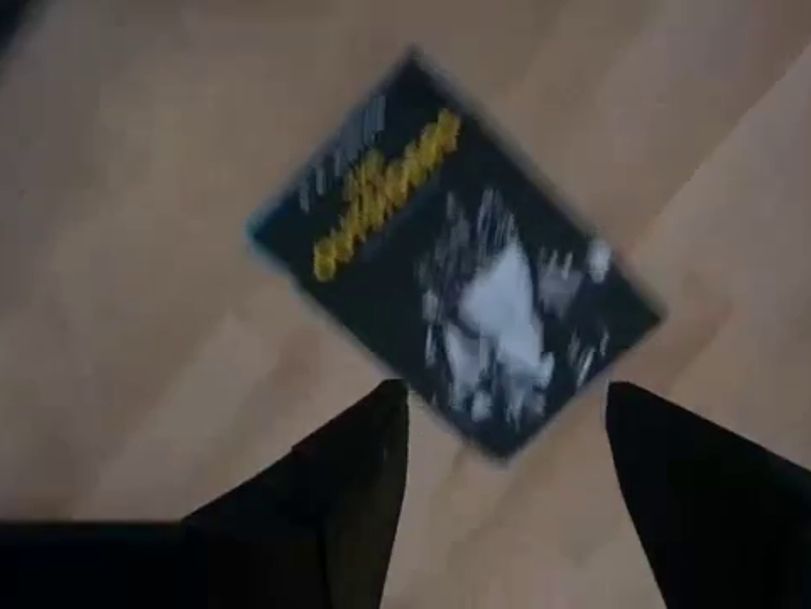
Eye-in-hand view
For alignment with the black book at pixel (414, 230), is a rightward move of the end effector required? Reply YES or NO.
NO.
